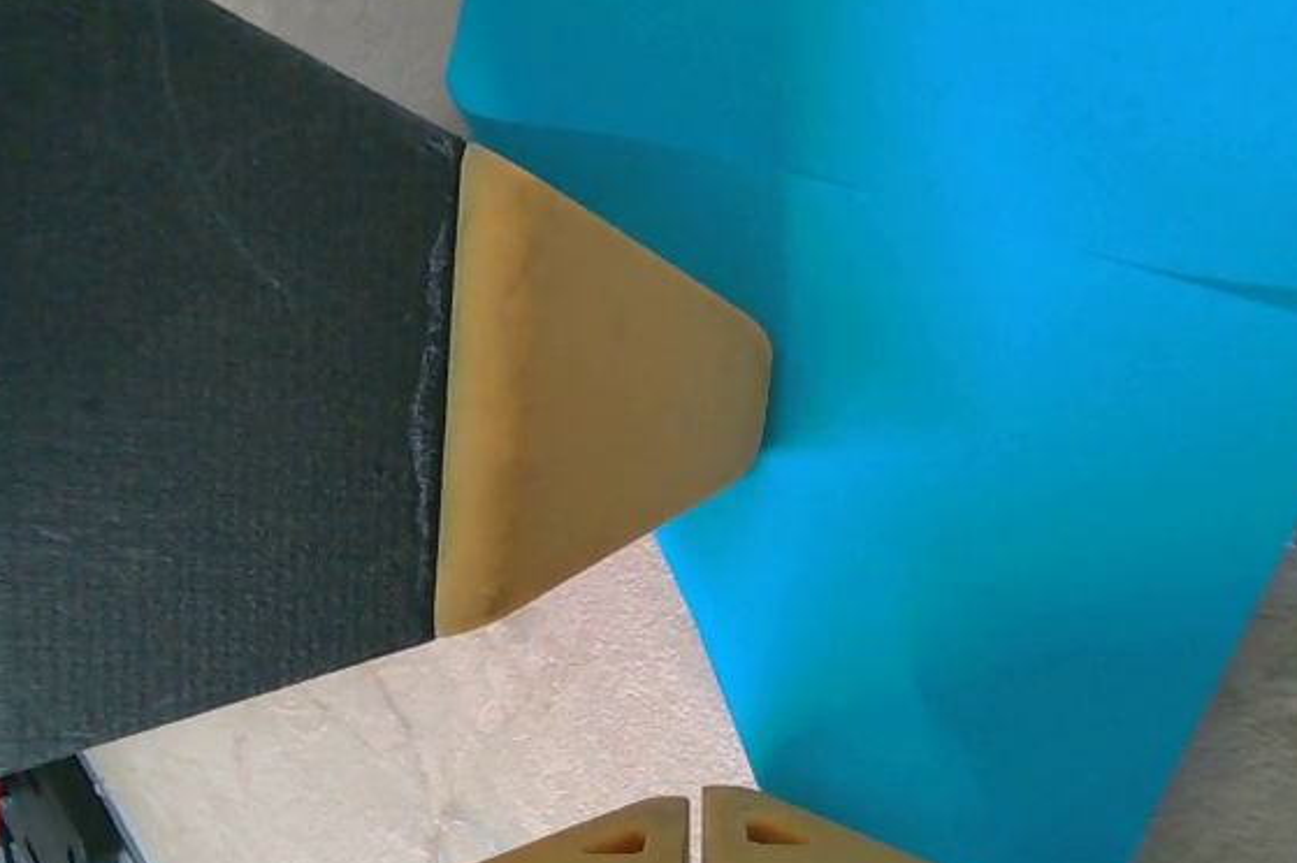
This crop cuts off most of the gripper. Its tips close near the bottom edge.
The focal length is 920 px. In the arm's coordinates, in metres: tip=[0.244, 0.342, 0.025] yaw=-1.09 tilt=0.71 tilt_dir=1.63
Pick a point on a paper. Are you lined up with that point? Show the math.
Paper: pixel (1070, 416)
Going straight down, the gripper lands at: (777, 779)
Error right in the image ≈ 0.030 m
Error up in the image ≈ 0.044 m
Image right, in the arm's axes = (cos(yaw), sin(yaw)) = (cos(-1.09), sin(-1.09)) = (0.462, -0.887)
Image up, in the arm's axes = (-sin(yaw), cos(yaw)) = (0.887, 0.462)
Move = error right × image right + error up × image up = 0.030 × (0.462, -0.887) + 0.044 × (0.887, 0.462) = (0.053, -0.006) m
Goal = tip + move = (0.244, 0.342) + (0.053, -0.006) = (0.297, 0.336) m
Distance to move = √(0.053² + (-0.006)²) = 0.053 m
Lined up (within 0.02 m)? 0.053 ≥ 0.02, so no
